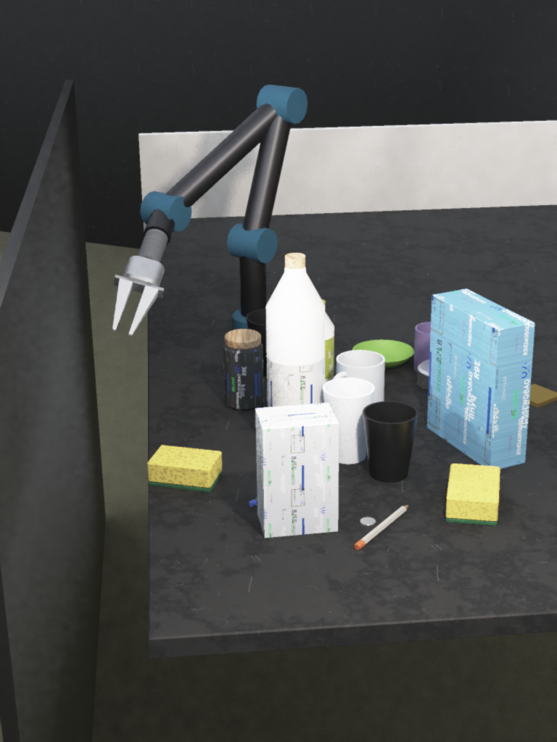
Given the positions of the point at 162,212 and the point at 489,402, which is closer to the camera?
the point at 489,402

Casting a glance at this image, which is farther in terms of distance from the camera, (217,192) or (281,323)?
(217,192)

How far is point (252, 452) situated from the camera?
6.372ft

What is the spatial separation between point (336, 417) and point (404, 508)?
191 mm

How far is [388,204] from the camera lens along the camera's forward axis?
10.619 ft

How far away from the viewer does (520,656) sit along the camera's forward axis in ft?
9.501

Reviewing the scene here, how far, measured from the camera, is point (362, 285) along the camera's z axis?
268.8cm

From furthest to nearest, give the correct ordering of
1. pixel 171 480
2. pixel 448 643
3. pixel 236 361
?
pixel 448 643, pixel 236 361, pixel 171 480

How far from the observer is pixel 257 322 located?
2.246 meters

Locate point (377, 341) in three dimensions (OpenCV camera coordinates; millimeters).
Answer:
(183, -54, 2314)

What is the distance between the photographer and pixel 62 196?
2550mm

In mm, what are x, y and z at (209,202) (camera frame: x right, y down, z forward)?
(-174, -429, 3189)

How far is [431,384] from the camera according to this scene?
1.981 metres

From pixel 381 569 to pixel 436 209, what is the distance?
178.1cm

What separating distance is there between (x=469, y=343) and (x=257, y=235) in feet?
1.998

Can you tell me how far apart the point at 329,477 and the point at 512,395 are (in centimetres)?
33.6

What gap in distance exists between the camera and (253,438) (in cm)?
199.0
